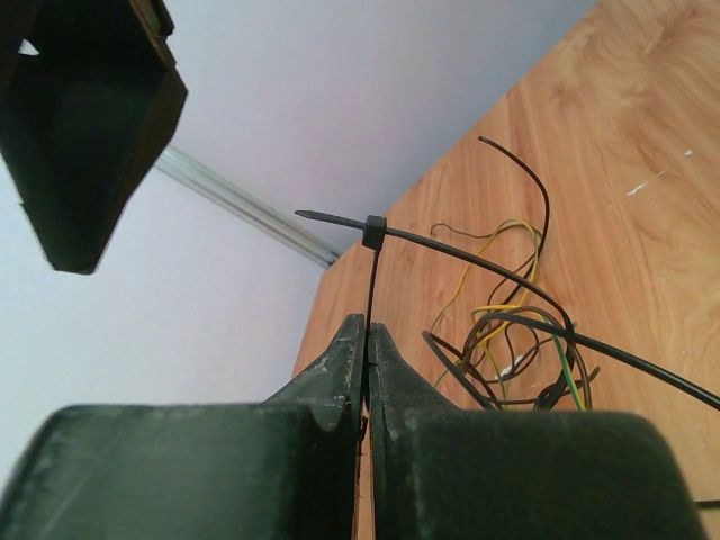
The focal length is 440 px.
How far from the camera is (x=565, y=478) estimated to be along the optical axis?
0.031 metres

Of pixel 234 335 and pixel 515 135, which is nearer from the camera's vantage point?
pixel 515 135

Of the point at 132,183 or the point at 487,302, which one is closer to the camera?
the point at 132,183

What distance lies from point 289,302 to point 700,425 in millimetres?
648

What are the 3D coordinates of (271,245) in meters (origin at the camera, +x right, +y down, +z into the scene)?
(-0.177, -0.053, 0.817)

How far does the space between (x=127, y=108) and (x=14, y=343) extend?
50.3cm

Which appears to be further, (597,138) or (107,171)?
(597,138)

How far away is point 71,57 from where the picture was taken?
15.2 centimetres

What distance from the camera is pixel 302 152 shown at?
71.8 cm

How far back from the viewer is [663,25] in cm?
34.1

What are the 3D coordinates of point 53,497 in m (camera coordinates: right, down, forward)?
(-0.021, 0.015, 0.030)

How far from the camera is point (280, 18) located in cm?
57.4

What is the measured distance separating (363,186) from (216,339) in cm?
34.2

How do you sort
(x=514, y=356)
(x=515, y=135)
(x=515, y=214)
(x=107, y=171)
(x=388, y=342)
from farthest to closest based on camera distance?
(x=515, y=135)
(x=515, y=214)
(x=514, y=356)
(x=107, y=171)
(x=388, y=342)

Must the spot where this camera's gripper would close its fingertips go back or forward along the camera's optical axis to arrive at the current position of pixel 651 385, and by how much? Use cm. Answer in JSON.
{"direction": "forward", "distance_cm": 6.1}

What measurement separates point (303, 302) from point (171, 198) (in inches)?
11.20

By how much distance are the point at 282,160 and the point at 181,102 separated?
58.5 cm

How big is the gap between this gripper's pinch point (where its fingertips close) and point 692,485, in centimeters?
15.2

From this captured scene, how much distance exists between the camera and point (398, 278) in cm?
52.3

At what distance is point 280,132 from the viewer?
697 millimetres

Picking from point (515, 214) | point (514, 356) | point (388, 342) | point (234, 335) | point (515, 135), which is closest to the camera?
point (388, 342)

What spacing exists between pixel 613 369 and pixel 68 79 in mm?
275

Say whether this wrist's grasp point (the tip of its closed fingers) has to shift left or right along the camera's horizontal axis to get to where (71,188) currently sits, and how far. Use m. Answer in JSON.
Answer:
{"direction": "left", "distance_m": 0.094}

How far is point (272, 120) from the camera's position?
68.6 centimetres

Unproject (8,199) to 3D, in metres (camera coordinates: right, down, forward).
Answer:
(-0.482, -0.100, 0.584)

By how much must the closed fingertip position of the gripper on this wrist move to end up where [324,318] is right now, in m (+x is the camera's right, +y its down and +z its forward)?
(-0.064, 0.050, 0.525)

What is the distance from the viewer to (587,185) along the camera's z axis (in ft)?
1.059
